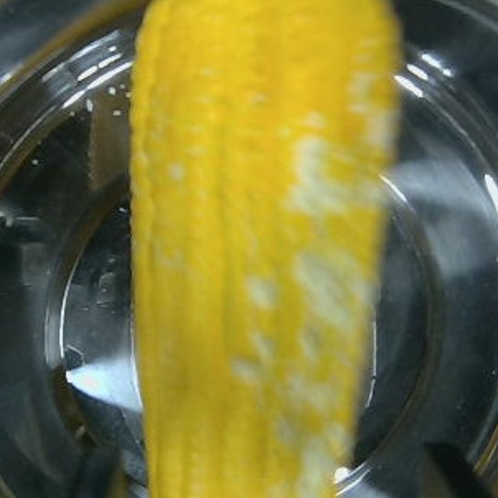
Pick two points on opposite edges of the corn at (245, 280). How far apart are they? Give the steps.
Actual size ≈ 6.0 cm
Endpoints: (132, 277), (378, 285)
Apparent size = √((378 - 132)² + (285 - 277)²) = 246 px
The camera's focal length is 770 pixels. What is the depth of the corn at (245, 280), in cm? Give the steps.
Depth = focal length × actual size / apparent size = 770 × 6.0 / 246 = 18.8 cm
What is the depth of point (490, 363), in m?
0.26
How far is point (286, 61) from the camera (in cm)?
18.0
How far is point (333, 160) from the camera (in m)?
0.18
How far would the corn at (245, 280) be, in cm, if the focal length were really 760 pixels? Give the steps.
Depth = focal length × actual size / apparent size = 760 × 6.0 / 246 = 18.5 cm
